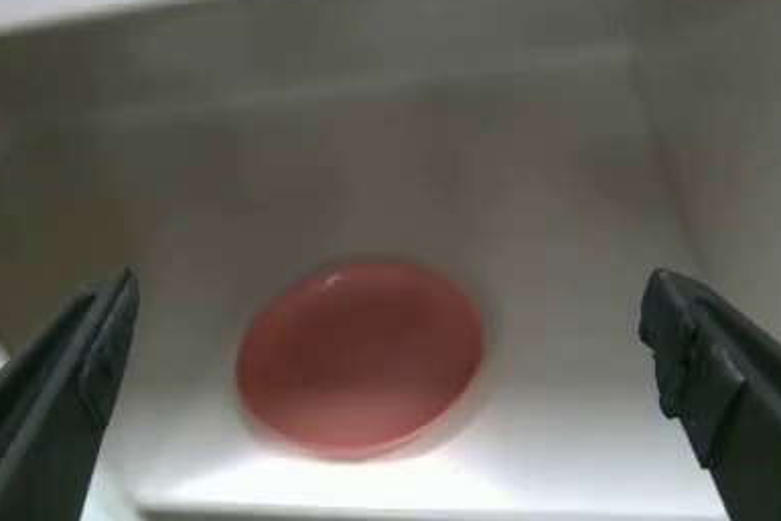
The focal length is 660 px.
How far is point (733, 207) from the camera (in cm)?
38.0
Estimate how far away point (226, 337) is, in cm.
48.6
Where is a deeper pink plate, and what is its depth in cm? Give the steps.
Pixel: (362, 345)
Endpoints: (274, 430), (447, 280)
Size in the image = √((447 − 274)² + (430 − 280)²) = 229 px
Real size ≈ 15.1 cm
Depth = focal length × real size / size in the image = 660 × 15.1 / 229 = 43.5 cm
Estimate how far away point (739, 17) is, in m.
0.361
